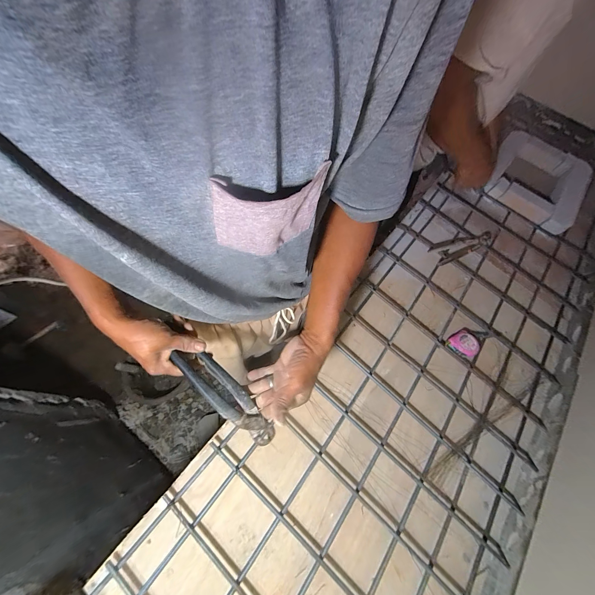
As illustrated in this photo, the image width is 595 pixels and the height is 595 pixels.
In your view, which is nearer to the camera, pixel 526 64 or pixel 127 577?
pixel 127 577

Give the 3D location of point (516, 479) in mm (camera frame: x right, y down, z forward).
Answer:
(467, 388, 555)

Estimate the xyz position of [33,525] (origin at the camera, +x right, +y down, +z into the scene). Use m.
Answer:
(-0.466, 0.403, 0.459)

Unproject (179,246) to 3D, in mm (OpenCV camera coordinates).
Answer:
(-115, -49, 253)

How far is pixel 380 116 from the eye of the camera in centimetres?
18.5

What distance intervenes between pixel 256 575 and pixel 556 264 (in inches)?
43.08

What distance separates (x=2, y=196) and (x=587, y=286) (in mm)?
1159

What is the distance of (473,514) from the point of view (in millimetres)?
523

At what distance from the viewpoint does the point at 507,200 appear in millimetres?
871

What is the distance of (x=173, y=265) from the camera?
0.255m

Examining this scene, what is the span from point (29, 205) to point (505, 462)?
2.745ft

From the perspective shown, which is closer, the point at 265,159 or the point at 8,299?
the point at 265,159

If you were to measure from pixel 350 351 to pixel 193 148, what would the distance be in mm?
578

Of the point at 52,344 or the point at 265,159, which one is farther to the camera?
the point at 52,344

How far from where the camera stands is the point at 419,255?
2.560ft

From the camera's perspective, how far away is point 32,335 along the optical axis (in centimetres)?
120.4

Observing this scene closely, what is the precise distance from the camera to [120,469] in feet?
2.532

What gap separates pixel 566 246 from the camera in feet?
2.687

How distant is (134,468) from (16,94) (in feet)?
3.340

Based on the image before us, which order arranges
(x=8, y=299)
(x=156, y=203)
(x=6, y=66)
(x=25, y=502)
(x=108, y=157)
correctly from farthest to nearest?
(x=8, y=299) → (x=25, y=502) → (x=156, y=203) → (x=108, y=157) → (x=6, y=66)

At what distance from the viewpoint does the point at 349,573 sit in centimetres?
47.2

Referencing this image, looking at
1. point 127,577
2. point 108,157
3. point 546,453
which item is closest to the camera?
point 108,157

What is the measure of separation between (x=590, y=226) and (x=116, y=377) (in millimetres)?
1973
